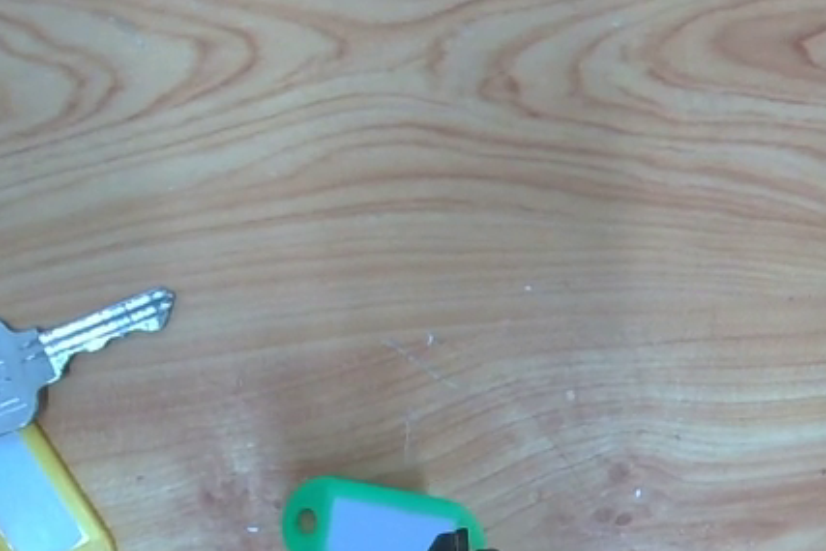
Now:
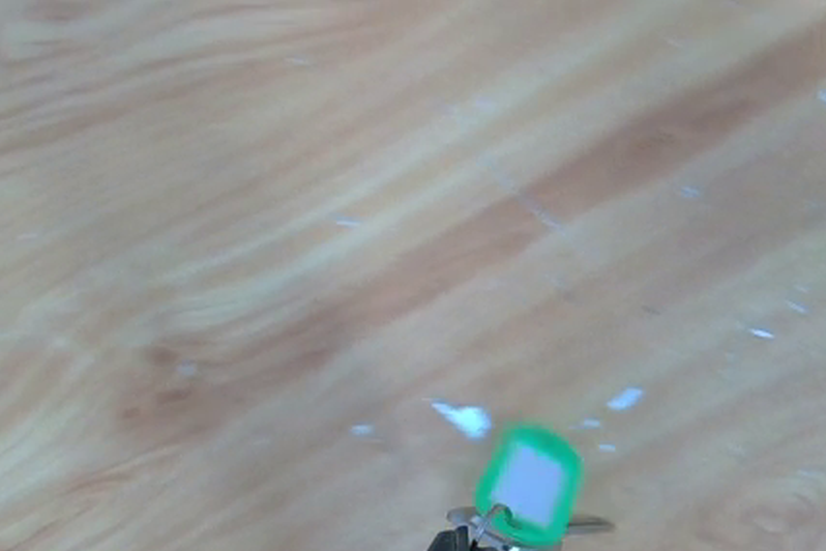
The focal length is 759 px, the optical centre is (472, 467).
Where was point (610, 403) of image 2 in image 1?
out of view
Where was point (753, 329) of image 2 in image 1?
out of view
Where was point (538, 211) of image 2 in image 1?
out of view
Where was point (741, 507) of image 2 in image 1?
out of view
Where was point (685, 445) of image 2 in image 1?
out of view
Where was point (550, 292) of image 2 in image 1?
out of view
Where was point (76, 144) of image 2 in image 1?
[621, 215]
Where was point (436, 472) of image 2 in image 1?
out of view
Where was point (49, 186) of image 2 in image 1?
[573, 246]
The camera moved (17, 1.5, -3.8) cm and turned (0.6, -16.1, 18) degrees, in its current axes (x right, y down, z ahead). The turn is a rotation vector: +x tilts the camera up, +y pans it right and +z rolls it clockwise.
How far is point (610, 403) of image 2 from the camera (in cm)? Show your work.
Match in image 1: out of view, so can't triangulate
Depth ≈ 19.8 cm
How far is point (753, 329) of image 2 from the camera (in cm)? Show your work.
Match in image 1: out of view, so can't triangulate
Depth ≈ 19.3 cm
